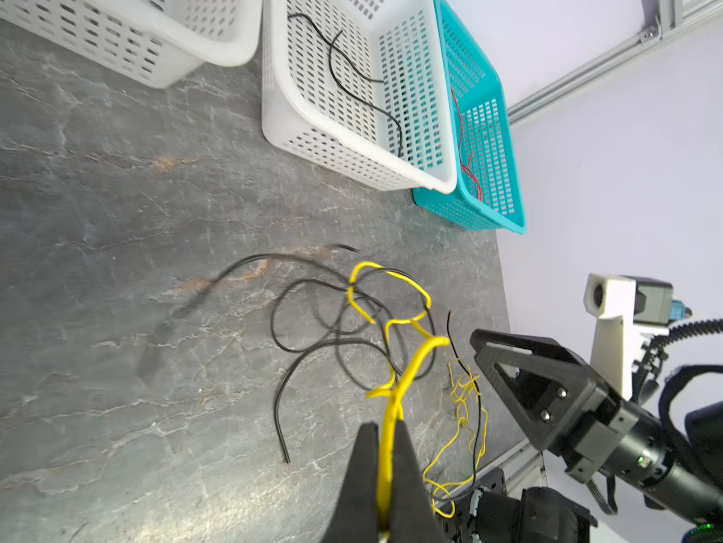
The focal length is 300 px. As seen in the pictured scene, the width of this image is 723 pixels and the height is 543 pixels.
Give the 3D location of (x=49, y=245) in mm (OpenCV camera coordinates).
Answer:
(-204, -16, 210)

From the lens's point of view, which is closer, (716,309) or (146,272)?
(146,272)

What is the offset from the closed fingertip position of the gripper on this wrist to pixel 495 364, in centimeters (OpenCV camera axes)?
(10.6, 2.2, 15.1)

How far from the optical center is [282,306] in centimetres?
31.4

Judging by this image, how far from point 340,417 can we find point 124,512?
7.19 inches

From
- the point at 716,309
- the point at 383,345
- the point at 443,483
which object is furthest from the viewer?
the point at 716,309

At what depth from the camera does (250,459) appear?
0.268 m

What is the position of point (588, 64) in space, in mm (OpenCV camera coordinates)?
(512, -436, 657)

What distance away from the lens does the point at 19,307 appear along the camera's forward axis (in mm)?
197

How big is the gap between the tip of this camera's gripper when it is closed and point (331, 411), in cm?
25.4

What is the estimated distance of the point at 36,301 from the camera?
0.202m

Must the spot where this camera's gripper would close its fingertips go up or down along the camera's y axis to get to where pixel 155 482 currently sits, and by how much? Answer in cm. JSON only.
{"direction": "down", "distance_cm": 8.8}

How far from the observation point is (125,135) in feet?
0.819

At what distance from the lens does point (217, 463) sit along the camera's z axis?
9.86 inches

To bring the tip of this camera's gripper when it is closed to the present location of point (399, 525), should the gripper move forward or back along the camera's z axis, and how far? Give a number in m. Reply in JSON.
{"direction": "back", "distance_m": 0.035}

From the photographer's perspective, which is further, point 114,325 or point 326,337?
point 326,337

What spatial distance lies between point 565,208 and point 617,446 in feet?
1.992

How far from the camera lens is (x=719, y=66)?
526 mm

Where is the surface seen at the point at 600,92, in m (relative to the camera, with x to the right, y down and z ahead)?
(0.540, -0.378, 0.657)

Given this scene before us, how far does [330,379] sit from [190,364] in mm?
138

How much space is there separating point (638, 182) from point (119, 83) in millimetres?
840

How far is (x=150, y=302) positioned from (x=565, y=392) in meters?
0.318

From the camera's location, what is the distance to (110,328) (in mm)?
223

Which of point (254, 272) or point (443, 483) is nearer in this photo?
point (254, 272)

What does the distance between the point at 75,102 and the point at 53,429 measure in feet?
0.689

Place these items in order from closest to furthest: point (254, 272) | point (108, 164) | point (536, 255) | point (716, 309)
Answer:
point (108, 164) < point (254, 272) < point (716, 309) < point (536, 255)

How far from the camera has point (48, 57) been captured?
22.7cm
